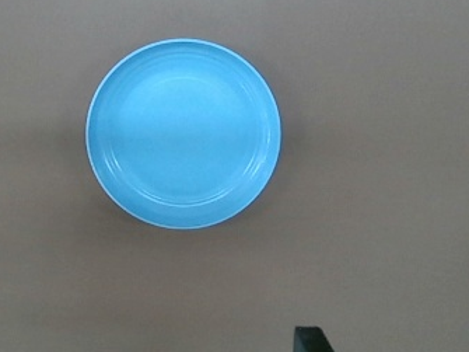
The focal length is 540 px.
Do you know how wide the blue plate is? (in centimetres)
My estimate is 19.6 centimeters.
